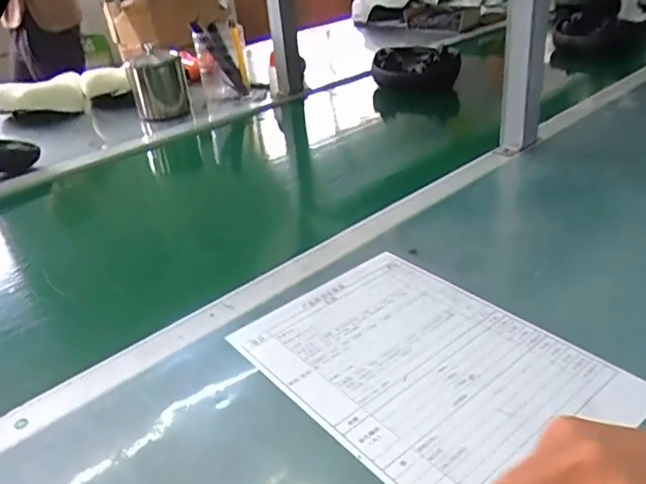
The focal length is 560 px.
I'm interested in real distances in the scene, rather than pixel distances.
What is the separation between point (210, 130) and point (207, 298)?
675mm

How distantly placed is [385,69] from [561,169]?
58.5 cm

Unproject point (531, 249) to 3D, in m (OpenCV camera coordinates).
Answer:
(0.255, 0.009, 0.689)

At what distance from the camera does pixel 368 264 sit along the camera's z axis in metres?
0.603

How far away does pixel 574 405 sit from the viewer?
1.387 ft

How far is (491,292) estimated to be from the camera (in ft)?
2.328

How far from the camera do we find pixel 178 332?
530mm

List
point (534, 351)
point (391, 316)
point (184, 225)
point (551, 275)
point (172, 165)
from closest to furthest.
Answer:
point (534, 351)
point (391, 316)
point (551, 275)
point (172, 165)
point (184, 225)

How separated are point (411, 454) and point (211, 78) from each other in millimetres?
1049

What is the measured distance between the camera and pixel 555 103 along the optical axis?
153.6 cm

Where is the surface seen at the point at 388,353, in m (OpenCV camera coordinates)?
(0.056, 0.095, 0.481)

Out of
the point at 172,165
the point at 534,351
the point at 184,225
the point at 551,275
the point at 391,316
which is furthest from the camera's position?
the point at 184,225

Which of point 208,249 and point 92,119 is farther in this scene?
point 208,249

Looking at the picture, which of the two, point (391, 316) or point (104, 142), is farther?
point (104, 142)

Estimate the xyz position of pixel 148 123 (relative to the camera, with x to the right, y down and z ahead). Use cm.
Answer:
(-36.7, -25.1, 118.6)

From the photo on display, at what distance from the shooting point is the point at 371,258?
61.6 centimetres

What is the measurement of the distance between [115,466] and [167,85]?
91.4cm

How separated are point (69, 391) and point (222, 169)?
3.199 ft

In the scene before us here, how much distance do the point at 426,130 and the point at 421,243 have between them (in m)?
0.594

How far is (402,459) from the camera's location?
38.9 cm

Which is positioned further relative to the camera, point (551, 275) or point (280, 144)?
point (280, 144)

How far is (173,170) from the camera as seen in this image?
1.251m

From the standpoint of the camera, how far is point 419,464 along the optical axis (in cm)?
38.5
